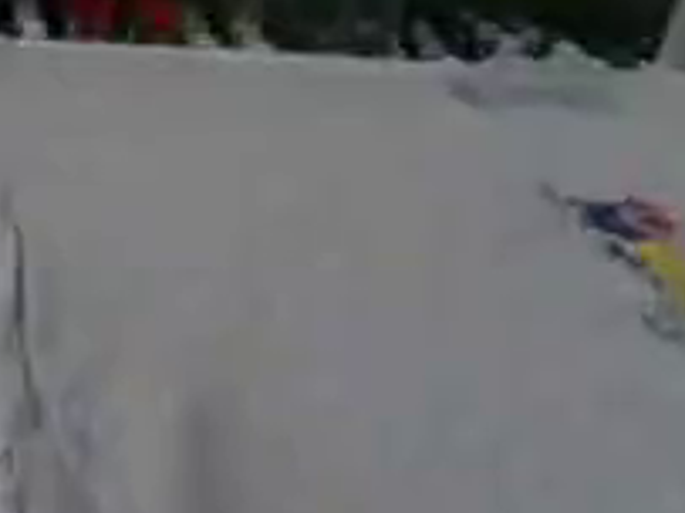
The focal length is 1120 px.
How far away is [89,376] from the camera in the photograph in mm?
320

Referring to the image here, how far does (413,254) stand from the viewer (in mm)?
447

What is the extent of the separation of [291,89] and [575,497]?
0.341 metres

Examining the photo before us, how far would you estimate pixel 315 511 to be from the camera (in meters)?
0.282

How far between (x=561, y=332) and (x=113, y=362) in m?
0.165

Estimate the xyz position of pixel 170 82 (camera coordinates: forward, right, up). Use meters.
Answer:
(0.584, -0.090, 0.089)

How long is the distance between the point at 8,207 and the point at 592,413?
0.223 m

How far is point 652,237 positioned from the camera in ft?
1.677

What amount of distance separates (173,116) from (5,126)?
0.083 metres

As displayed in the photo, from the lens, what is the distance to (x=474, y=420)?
342 millimetres

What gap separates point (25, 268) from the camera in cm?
37.6

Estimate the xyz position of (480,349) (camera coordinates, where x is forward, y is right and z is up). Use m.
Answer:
(0.385, 0.044, -0.032)

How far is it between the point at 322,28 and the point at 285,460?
47.04 inches

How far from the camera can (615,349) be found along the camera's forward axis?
407 mm

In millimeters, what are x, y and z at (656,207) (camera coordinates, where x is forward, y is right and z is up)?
(545, 136, 19)

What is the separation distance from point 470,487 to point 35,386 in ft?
0.410

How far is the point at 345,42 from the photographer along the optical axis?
4.583 ft

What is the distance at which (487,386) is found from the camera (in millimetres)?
364
